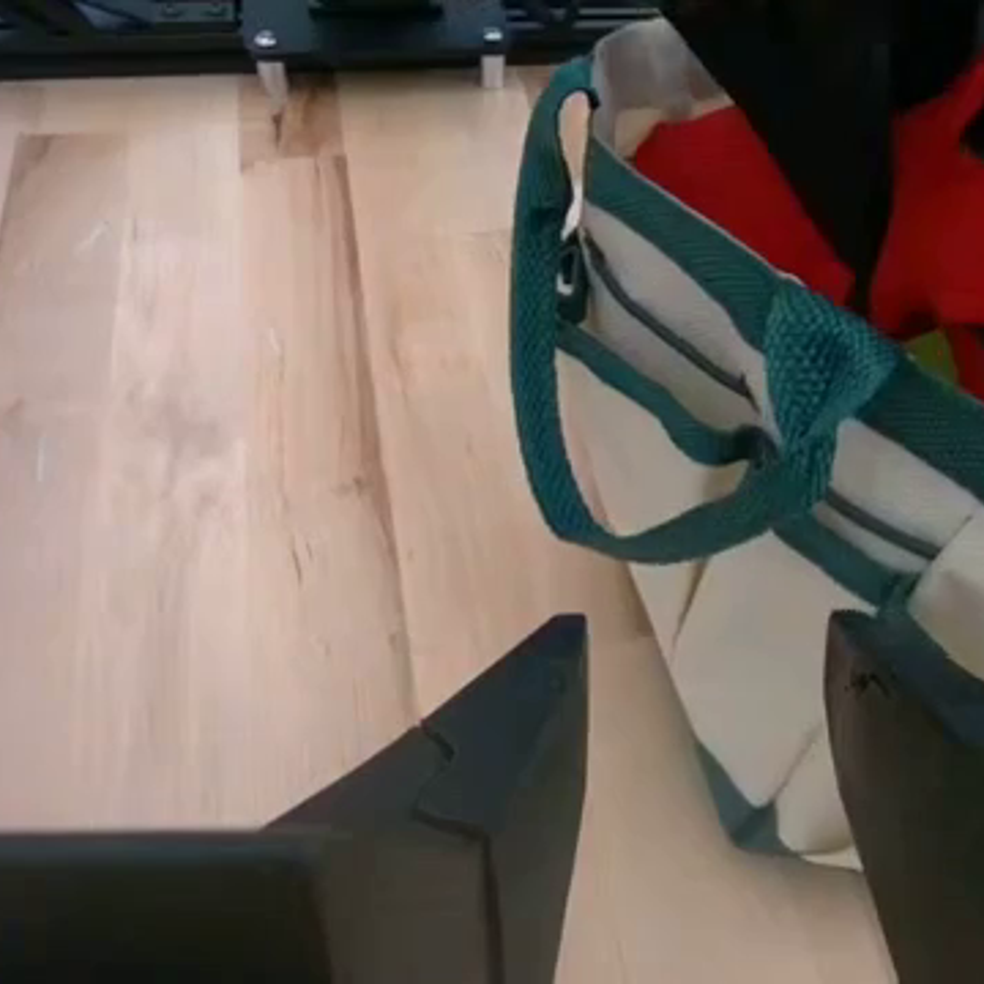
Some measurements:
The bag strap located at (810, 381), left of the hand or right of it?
Right.
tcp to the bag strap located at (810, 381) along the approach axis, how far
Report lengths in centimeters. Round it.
About 5 cm.
